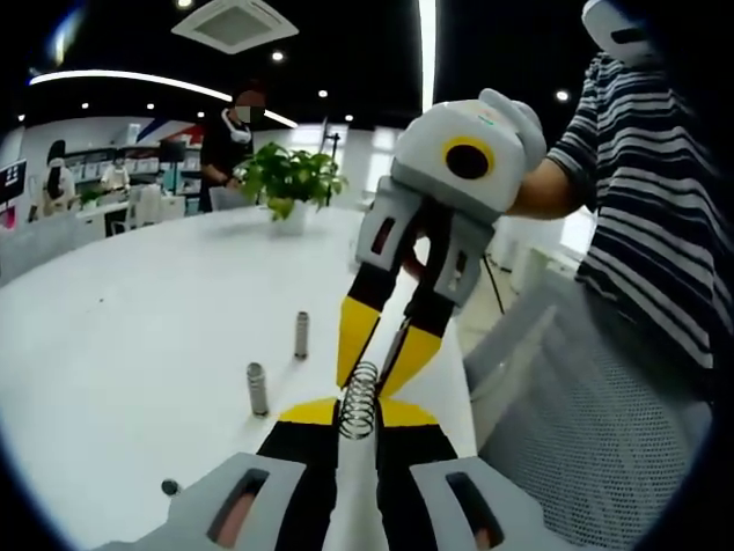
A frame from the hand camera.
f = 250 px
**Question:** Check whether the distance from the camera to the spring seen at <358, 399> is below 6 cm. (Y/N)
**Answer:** N.

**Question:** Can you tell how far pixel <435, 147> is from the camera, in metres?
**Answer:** 0.111

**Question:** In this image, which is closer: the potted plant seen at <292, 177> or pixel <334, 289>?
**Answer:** pixel <334, 289>

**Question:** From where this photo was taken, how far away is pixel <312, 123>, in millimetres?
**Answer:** 4320

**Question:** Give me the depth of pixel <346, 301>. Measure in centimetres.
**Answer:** 12.8

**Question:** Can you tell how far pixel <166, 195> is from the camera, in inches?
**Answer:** 77.4

